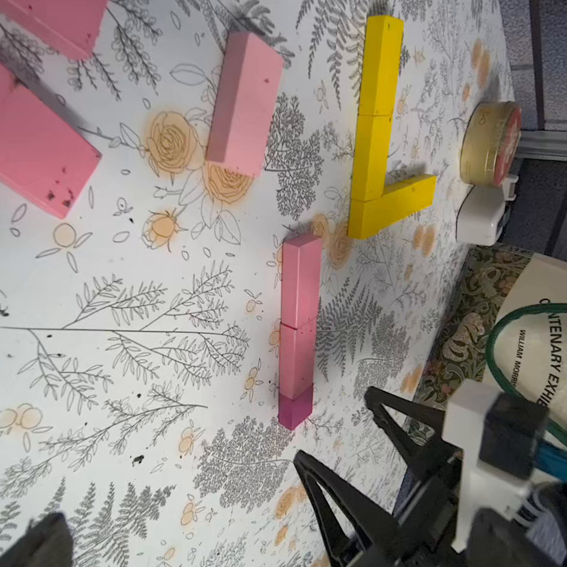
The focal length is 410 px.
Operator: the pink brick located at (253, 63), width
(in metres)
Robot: 0.032 m
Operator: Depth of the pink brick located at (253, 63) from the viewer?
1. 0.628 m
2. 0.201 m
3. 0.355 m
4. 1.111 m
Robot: 2
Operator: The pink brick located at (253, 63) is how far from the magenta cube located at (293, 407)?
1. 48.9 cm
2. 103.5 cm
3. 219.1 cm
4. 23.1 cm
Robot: 4
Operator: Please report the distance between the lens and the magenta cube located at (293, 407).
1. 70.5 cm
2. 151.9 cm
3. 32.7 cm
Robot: 3
